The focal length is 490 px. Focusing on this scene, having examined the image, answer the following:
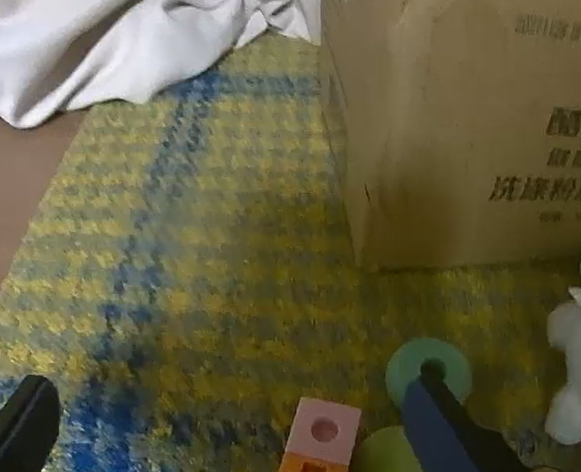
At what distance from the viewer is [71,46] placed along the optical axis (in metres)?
0.309

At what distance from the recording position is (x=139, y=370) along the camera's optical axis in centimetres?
19.2

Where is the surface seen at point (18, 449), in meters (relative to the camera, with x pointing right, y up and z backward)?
(-0.050, -0.040, -0.074)

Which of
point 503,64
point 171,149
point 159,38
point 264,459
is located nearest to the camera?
point 503,64

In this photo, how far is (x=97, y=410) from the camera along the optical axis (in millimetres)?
178

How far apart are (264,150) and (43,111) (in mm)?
176

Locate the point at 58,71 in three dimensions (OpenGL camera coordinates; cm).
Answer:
(-16.8, 12.3, -31.4)

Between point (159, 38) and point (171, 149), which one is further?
point (159, 38)

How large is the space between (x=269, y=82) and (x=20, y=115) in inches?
7.48

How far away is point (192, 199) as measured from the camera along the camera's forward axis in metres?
0.264

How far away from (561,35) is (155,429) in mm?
206

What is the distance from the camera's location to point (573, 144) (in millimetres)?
170

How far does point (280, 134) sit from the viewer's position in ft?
1.005

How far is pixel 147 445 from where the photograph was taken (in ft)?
0.555

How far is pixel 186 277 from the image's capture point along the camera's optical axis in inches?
8.91

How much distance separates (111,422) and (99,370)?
0.026 meters

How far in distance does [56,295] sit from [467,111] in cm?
20.0

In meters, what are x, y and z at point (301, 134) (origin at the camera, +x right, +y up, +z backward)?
(0.008, 0.065, -0.306)

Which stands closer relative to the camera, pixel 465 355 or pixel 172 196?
pixel 465 355

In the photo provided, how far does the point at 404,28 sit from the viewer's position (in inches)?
5.40

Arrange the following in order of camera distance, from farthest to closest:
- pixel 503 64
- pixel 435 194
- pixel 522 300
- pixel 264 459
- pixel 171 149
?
1. pixel 171 149
2. pixel 522 300
3. pixel 435 194
4. pixel 264 459
5. pixel 503 64

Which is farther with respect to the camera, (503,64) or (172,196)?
(172,196)

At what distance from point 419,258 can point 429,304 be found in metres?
0.022
